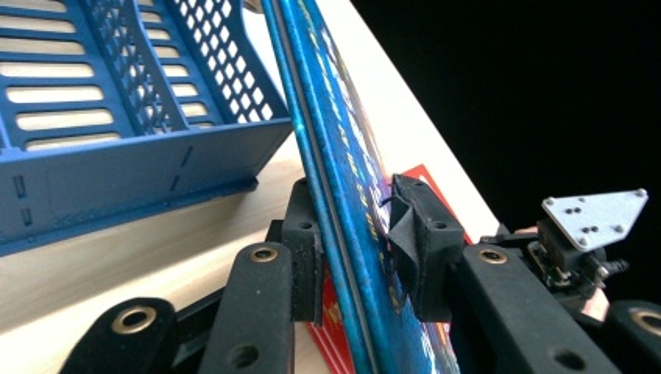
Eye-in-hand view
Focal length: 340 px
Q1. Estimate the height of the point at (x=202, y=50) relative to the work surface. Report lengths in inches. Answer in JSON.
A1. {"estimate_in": 1.0}

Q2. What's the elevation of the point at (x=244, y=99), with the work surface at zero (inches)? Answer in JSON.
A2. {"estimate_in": 1.8}

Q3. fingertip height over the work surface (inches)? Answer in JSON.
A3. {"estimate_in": 7.3}

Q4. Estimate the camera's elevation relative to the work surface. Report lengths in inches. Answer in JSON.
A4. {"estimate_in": 10.4}

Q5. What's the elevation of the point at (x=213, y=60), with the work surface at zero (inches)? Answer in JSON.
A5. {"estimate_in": 1.3}

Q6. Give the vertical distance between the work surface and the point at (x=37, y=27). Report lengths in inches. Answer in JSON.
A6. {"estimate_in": 0.0}

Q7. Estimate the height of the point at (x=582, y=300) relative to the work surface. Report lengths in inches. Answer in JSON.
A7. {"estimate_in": 5.2}

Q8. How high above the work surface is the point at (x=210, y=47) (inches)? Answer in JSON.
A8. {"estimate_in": 1.5}

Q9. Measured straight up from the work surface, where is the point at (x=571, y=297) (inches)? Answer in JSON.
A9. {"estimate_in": 5.1}

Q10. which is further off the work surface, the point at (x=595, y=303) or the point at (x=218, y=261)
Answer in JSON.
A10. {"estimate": "point at (x=595, y=303)"}

